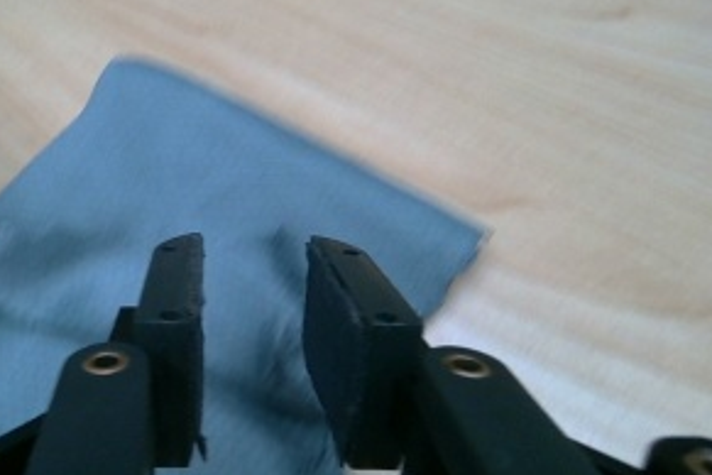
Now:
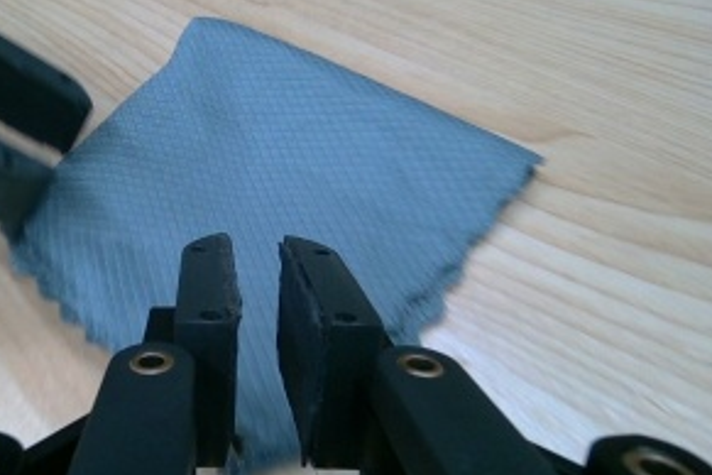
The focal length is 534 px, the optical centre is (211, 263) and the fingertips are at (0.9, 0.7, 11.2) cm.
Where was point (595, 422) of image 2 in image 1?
out of view
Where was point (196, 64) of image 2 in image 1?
[115, 115]
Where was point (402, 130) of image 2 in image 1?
[340, 196]
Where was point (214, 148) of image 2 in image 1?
[138, 211]
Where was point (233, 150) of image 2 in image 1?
[161, 213]
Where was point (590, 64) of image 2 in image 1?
[545, 118]
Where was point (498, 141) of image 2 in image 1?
[442, 211]
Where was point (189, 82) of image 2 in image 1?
[108, 135]
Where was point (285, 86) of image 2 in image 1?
[211, 144]
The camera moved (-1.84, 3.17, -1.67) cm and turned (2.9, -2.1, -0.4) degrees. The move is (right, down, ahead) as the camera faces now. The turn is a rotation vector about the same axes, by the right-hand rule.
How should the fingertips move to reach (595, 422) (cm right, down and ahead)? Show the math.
Match in image 1: out of view, so can't triangulate
Depth: about 12.0 cm
Right of the camera = (x - centre x) * depth / focal length = (595 - 211) * 12.0 / 534 = 8.6 cm
Down from the camera = (y - centre y) * depth / focal length = (422 - 263) * 12.0 / 534 = 3.6 cm
Offset = (right, down, depth) - fingertips = (8.6, 3.6, 12.0) - (0.9, 0.7, 11.2) = (7.7, 2.9, 0.8) cm
Between the fingers? no
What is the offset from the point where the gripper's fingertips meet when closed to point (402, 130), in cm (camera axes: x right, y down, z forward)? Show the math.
Match in image 1: (340, 196)
Lens distortion: small
With the camera's turn undone = (340, 196) rotated by (-2.9, 2.1, 0.4) degrees = (361, 224)
Disparity in y = 224 - 130 = 94 px
Pixels from centre = 224 - 263 = -39 px
Depth = (focal length * move down - pixels from centre * move ahead) / disparity = (534 * 3.17 - (-39) * (-1.67)) / 94 = (1692.78 - 65.13) / 94 = 1627.65 / 94 = 17.3 cm
Right of the camera = (x - centre x) * depth / focal length = (402 - 211) * 17.3 / 534 = 6.2 cm
Down from the camera = (y - centre y) * depth / focal length = (130 - 263) * 17.3 / 534 = -4.3 cm
Offset = (right, down, depth) - fingertips = (6.2, -4.3, 17.3) - (0.9, 0.7, 11.2) = (5.3, -5.0, 6.1) cm
Between the fingers? no
